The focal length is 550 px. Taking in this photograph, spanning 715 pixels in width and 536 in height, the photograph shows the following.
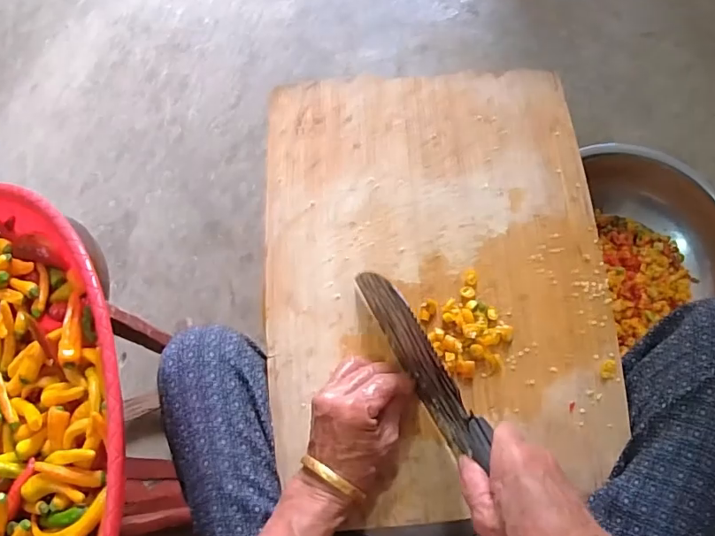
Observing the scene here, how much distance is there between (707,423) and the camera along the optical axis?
337mm

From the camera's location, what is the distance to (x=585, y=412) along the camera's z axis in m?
0.43

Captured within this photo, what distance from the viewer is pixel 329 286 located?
48.8 centimetres

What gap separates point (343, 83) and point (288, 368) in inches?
12.02

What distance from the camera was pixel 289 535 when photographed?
0.35 metres

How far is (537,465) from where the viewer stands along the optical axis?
0.32 metres

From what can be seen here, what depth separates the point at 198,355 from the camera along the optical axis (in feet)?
1.41

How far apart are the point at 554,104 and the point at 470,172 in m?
0.13

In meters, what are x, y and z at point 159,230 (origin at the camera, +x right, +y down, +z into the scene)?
(-0.336, -0.070, 0.882)

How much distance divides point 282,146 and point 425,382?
279 millimetres

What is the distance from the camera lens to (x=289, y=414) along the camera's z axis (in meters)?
0.45

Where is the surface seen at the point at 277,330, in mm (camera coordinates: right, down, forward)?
(-71, 54, 479)

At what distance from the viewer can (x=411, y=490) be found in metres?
0.42

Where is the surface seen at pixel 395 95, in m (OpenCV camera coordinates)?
(0.034, -0.182, 0.553)

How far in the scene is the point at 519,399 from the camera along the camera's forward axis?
0.44 metres
